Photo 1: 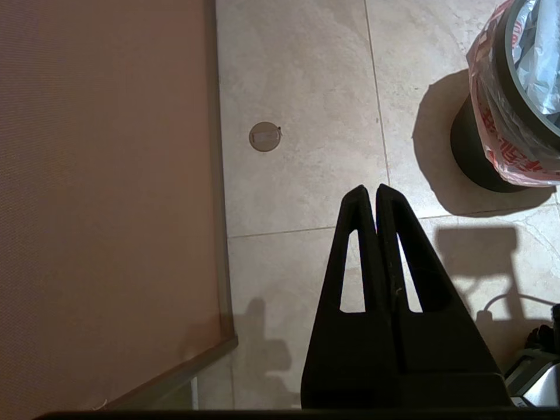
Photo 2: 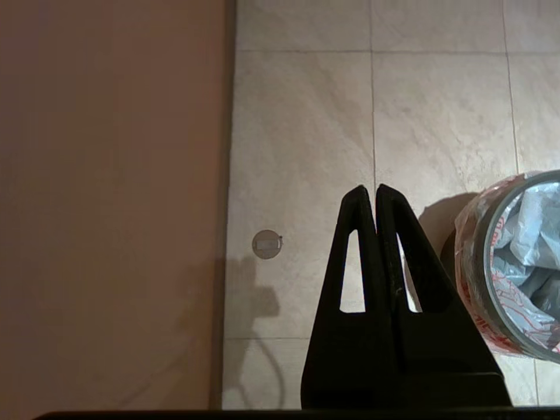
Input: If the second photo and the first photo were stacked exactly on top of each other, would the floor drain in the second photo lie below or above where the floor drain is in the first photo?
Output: below
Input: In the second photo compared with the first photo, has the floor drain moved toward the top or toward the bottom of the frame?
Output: toward the bottom
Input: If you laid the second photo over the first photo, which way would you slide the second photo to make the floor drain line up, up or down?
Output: up
